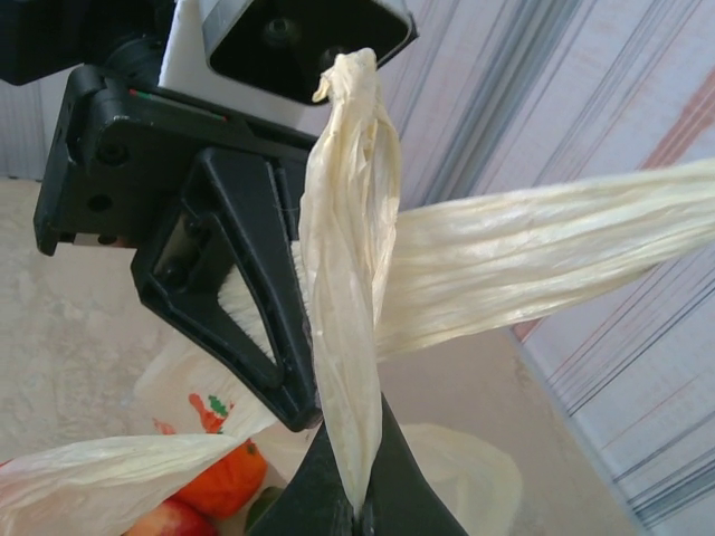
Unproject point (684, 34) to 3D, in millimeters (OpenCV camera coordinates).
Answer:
(374, -263, 497)

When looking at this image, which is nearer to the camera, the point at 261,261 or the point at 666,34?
the point at 261,261

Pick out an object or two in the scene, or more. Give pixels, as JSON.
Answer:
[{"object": "red apple", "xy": [168, 523]}]

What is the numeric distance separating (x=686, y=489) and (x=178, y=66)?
593mm

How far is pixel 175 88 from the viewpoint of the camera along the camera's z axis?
0.131 metres

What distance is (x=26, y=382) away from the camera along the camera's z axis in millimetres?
370

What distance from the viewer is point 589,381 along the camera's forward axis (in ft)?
1.851

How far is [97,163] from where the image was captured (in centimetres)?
11.6

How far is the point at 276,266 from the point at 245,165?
0.103 ft

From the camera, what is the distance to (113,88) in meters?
0.116

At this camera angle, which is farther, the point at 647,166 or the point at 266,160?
the point at 647,166

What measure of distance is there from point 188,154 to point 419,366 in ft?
1.506

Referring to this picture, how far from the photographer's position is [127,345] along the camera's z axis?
428 millimetres

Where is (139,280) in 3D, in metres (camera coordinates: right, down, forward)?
(-0.074, 0.005, 0.151)

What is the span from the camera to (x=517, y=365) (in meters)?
0.602

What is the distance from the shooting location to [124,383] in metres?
0.399

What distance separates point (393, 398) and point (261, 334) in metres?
0.382

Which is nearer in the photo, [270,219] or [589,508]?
[270,219]
